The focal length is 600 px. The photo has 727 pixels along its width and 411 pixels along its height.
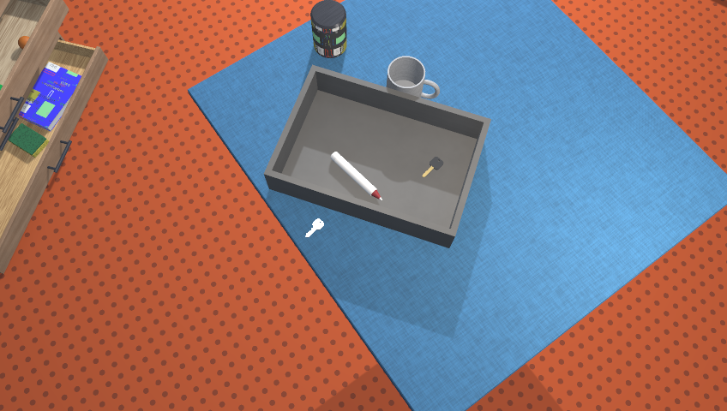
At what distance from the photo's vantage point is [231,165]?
6.517ft

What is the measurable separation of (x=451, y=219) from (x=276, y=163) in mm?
361

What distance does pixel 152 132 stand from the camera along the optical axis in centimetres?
202.7

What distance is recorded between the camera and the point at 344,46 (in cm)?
131.1

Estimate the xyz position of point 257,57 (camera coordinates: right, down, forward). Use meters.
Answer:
(-0.234, -0.327, 1.325)

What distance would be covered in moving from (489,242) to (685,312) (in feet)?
3.317

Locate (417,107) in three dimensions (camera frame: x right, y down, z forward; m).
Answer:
(0.109, -0.200, 1.222)

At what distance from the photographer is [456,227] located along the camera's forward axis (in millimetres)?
1109

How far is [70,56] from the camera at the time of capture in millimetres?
2119

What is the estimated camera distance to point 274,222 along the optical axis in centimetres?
191.7

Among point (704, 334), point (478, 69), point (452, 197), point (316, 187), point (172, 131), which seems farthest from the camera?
point (172, 131)

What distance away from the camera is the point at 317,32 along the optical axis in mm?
1247

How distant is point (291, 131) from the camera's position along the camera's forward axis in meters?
1.191

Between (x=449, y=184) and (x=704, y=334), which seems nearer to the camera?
(x=449, y=184)

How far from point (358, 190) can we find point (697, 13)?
175.0cm

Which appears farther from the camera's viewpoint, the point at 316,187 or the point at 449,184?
the point at 449,184

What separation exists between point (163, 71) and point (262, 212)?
65.3 centimetres
